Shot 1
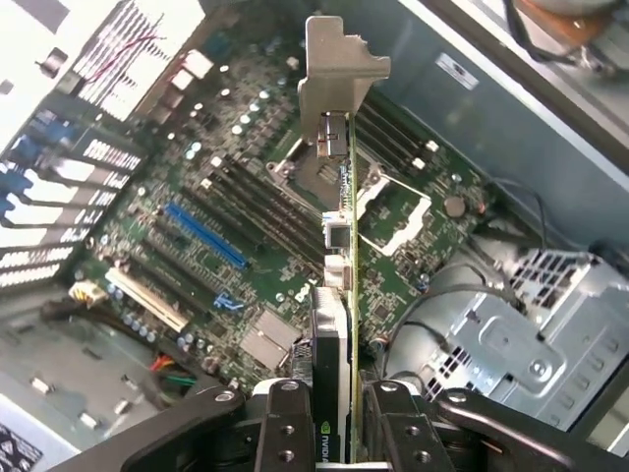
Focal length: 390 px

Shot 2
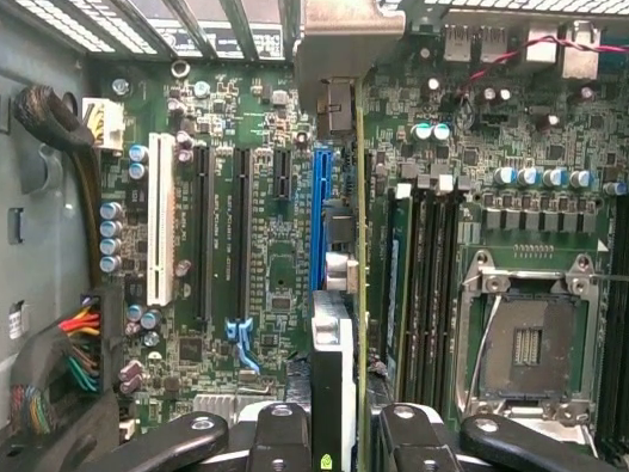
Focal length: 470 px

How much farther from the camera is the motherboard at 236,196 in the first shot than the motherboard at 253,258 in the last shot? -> 0.12 m.
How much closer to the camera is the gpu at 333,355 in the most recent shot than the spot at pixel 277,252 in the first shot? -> 0.25 m.
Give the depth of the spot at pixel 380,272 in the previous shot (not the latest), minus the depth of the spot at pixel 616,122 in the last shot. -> 0.13 m.
